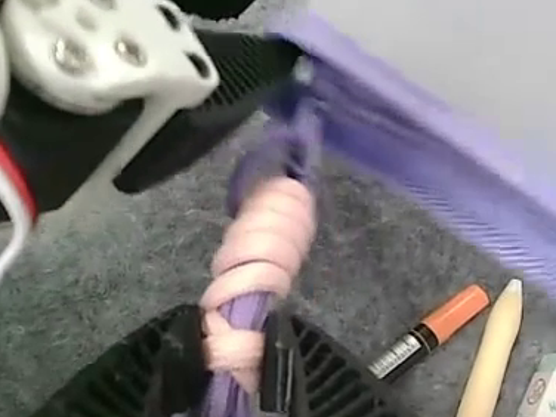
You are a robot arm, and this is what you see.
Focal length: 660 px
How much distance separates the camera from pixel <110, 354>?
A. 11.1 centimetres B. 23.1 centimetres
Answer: A. 11.1 centimetres
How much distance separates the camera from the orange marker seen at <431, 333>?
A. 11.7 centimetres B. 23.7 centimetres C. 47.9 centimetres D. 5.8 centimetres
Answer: B. 23.7 centimetres
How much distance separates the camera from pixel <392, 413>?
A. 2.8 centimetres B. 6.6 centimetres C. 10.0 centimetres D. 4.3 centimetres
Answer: C. 10.0 centimetres
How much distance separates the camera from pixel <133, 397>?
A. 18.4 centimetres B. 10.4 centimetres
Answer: B. 10.4 centimetres
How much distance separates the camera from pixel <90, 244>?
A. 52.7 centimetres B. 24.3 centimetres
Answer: B. 24.3 centimetres
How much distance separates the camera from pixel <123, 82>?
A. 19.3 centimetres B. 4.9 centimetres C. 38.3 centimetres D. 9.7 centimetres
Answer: D. 9.7 centimetres
